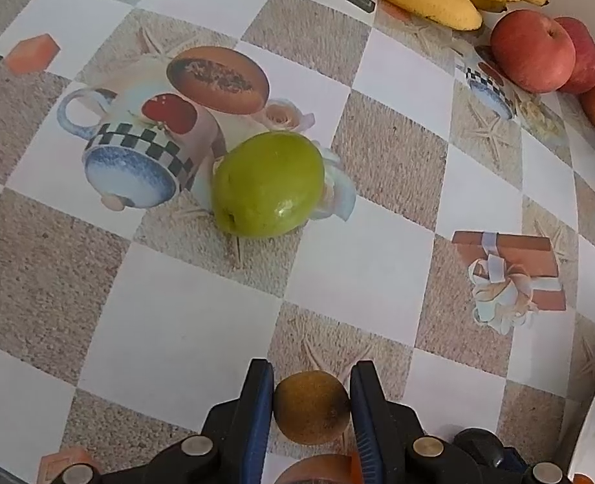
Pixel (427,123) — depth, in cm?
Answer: roughly 21.8 centimetres
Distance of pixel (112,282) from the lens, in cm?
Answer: roughly 14.1 centimetres
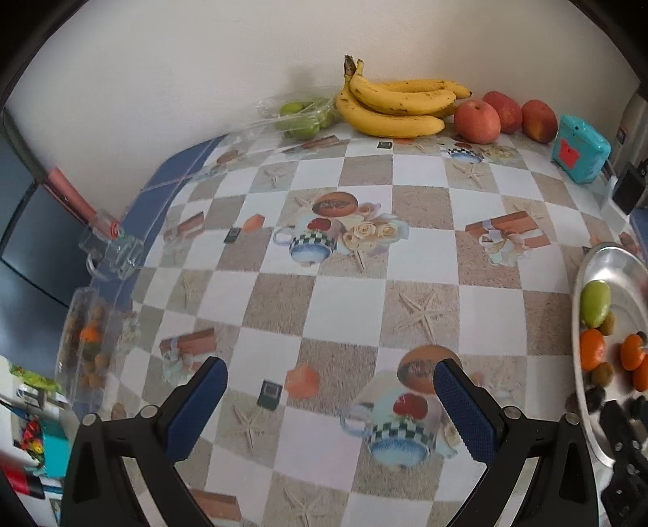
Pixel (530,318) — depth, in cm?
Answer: roughly 16.5 centimetres
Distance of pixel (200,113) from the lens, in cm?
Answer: roughly 44.3 centimetres
